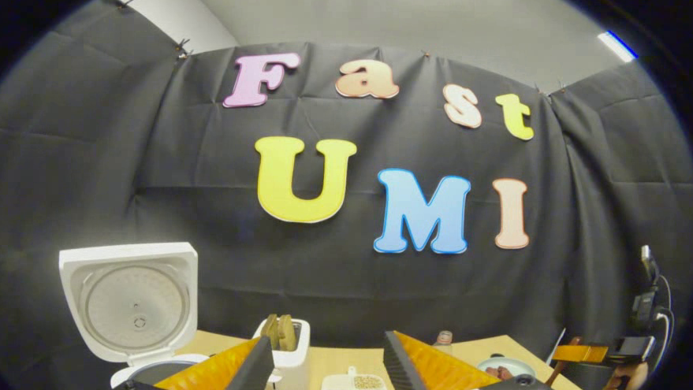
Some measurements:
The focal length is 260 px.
point (x=394, y=128) z distance from camera: 929mm
d(point (x=235, y=79), point (x=269, y=126)): 355mm
range point (x=258, y=87) to point (x=394, y=128): 600mm
point (x=288, y=44) or point (x=445, y=290) in front: point (x=445, y=290)
true distance point (x=445, y=290) to point (x=125, y=214): 1305mm
distance from camera to point (x=125, y=214): 711mm
sensor-to-point (x=258, y=87) distance: 947mm
